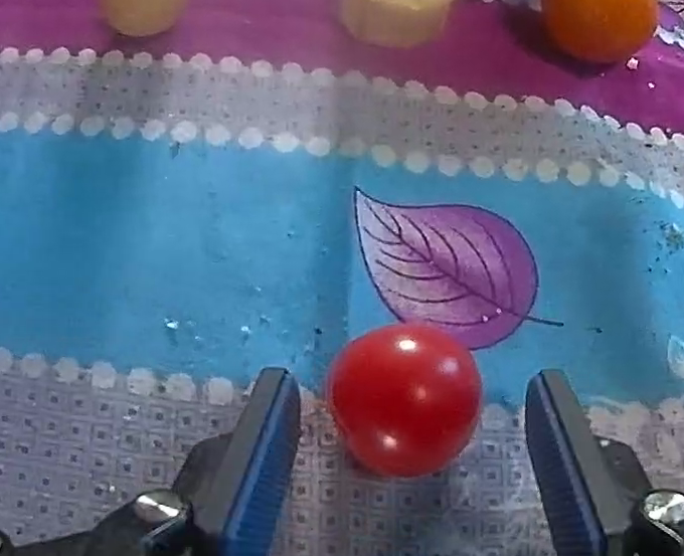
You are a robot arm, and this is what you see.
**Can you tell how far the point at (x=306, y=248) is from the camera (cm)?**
Around 14.5 centimetres.

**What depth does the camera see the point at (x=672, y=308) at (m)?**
Around 0.146 metres.

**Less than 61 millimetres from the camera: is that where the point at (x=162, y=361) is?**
No.

